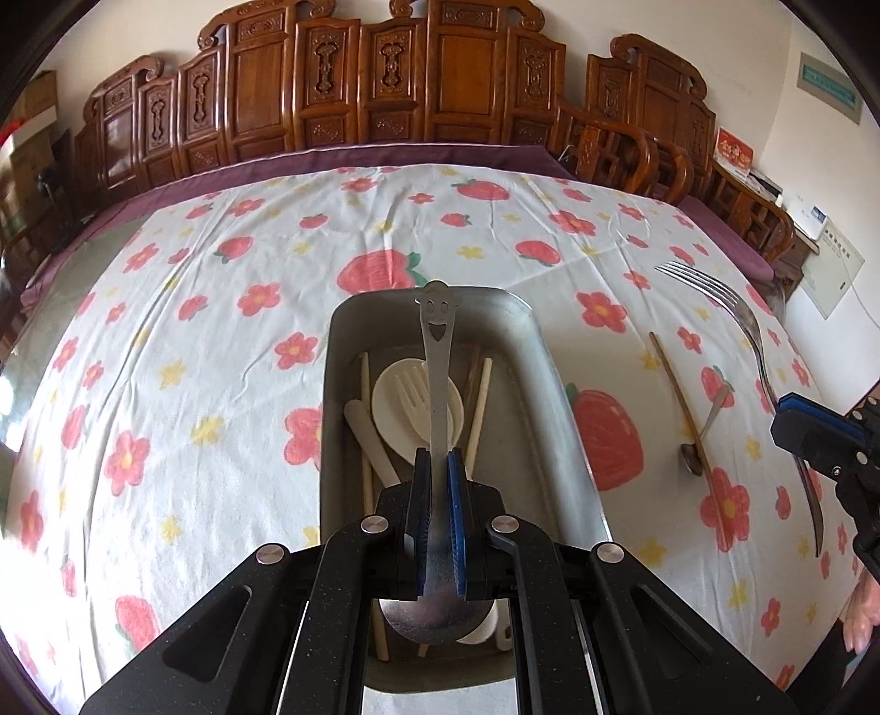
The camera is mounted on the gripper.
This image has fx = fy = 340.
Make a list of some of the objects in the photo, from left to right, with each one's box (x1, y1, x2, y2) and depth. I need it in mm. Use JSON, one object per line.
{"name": "metal tray", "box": [320, 287, 610, 692], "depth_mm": 205}
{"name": "wooden chopstick", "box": [360, 353, 389, 662], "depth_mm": 138}
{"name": "white plastic fork", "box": [395, 362, 454, 444], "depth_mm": 194}

